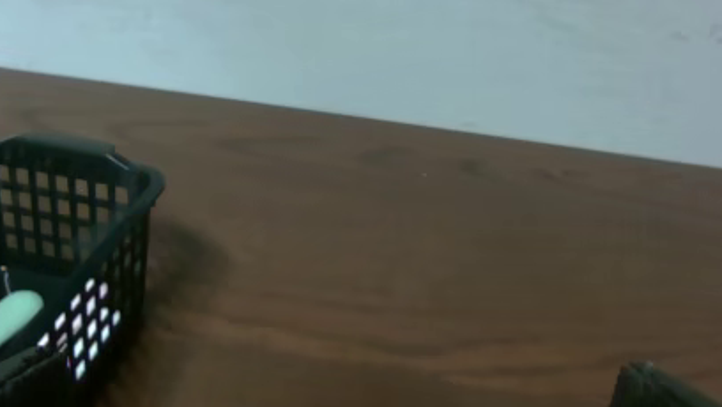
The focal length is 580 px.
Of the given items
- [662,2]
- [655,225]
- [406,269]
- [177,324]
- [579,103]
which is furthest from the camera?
[579,103]

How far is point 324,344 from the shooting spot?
0.34 meters

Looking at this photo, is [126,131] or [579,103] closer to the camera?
[126,131]

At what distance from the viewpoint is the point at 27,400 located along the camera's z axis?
0.08 meters

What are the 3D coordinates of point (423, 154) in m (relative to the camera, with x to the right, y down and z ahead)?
(0.061, -0.048, 0.565)

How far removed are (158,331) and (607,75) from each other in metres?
0.48

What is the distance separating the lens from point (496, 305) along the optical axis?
1.271 feet

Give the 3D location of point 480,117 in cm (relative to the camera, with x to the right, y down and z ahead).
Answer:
(12.5, -9.0, 60.7)

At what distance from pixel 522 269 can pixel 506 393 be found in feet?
0.40

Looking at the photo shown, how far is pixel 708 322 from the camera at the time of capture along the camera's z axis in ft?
1.31

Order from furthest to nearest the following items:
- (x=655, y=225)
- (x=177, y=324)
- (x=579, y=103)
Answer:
1. (x=579, y=103)
2. (x=655, y=225)
3. (x=177, y=324)

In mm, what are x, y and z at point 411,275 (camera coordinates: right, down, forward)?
(34, 49, 401)

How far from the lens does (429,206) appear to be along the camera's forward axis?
1.587 feet

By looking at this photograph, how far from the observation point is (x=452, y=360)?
0.34 meters

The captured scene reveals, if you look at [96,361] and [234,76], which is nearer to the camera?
[96,361]

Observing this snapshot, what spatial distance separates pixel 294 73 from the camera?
1.923ft

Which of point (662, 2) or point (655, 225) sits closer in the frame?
point (655, 225)

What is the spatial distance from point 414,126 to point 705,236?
28.6 centimetres

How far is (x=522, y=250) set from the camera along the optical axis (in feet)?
1.46

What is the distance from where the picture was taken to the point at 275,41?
56.8 centimetres

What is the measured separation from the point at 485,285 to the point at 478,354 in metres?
0.07

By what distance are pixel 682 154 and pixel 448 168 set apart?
269 mm

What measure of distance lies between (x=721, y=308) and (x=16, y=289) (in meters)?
0.47
